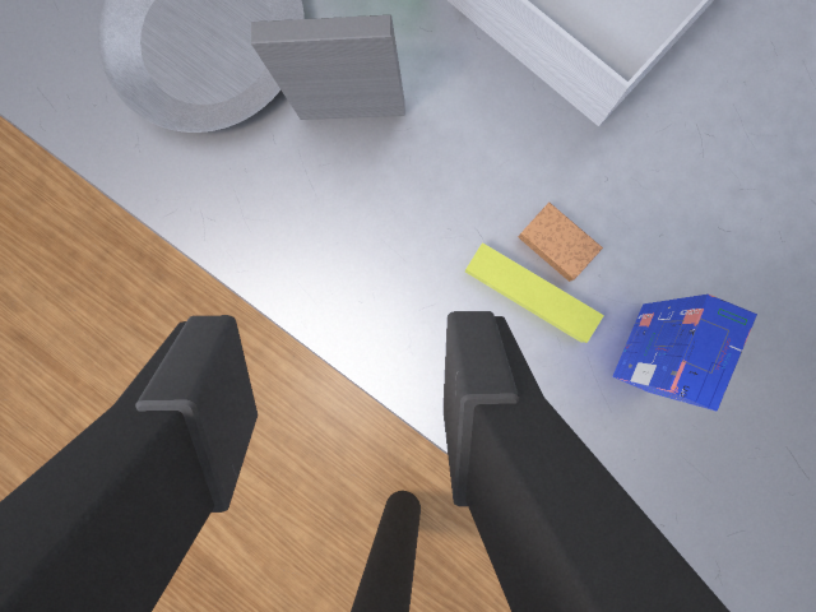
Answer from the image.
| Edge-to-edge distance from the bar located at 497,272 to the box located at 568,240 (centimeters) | 1.2 |
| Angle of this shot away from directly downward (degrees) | 5 |
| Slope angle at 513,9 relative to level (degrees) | 90 |
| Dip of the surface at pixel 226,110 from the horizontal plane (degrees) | 24 |
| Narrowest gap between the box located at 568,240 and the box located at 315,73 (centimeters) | 13.4 |
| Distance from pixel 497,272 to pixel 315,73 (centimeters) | 19.0 |
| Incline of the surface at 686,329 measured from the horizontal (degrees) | 89 |
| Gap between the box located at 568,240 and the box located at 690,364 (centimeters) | 5.3 |
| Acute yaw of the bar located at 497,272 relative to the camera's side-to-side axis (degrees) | 32 |
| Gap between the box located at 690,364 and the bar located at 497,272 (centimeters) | 2.8 |
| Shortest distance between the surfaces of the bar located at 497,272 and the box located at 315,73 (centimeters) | 12.4 |
